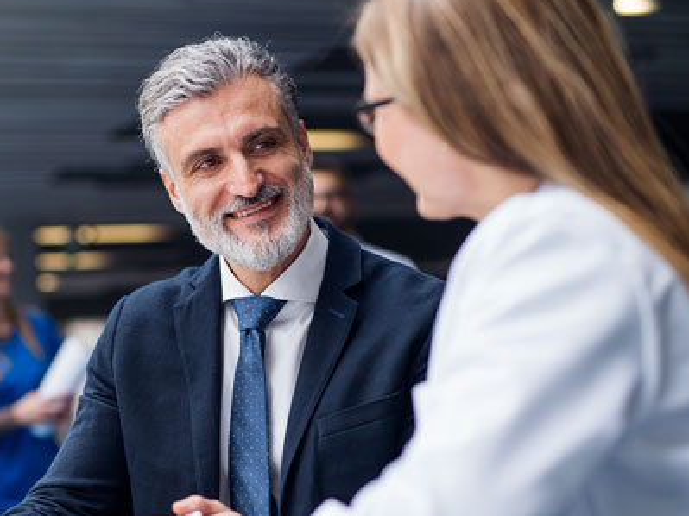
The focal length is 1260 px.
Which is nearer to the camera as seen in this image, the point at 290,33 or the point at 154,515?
the point at 154,515

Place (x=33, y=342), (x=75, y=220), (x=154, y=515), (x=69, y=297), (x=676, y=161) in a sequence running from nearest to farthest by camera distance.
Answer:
(x=676, y=161), (x=154, y=515), (x=33, y=342), (x=75, y=220), (x=69, y=297)

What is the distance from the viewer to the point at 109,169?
432 inches

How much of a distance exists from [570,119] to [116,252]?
14.9 meters

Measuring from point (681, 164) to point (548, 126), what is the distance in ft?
1.83

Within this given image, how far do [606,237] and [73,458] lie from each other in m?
1.21

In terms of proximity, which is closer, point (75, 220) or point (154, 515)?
point (154, 515)

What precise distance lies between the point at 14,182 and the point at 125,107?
2.82 m

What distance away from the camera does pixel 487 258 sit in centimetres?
120

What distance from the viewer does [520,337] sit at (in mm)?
1121

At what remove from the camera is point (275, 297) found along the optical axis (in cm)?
211

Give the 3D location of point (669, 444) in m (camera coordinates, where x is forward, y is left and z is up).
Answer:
(1.18, -0.30, -0.17)

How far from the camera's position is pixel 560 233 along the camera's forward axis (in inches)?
46.0

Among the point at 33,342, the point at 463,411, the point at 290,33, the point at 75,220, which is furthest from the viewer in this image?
the point at 75,220

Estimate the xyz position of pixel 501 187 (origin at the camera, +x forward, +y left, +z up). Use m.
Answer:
(1.32, -0.16, 0.07)

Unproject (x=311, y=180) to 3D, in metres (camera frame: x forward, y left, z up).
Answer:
(2.22, 0.06, 0.14)

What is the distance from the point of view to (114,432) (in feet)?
6.99

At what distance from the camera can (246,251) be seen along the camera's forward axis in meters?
2.10

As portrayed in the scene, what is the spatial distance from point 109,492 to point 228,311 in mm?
370

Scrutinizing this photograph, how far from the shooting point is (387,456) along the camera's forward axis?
1972mm

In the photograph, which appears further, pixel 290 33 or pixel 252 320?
pixel 290 33

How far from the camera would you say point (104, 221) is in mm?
13674

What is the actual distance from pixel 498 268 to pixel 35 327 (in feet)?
11.5
